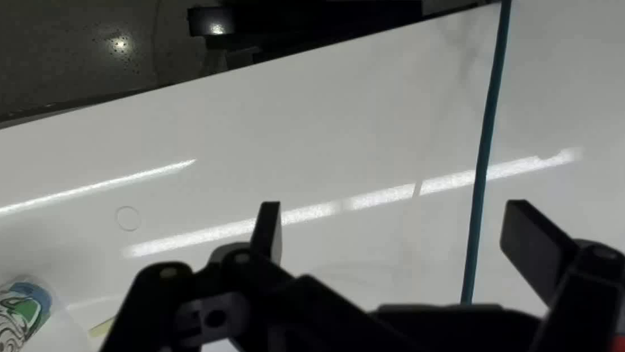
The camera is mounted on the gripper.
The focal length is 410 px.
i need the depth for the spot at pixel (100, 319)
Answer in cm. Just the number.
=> 48.4
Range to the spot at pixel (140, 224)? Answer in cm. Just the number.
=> 45.5
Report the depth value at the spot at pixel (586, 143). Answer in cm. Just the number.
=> 42.0
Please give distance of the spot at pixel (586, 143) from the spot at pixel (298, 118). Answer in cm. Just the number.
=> 29.5
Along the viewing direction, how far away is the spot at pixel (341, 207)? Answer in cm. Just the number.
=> 44.3
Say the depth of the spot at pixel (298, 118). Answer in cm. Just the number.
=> 42.4
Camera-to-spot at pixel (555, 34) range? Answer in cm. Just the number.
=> 39.9
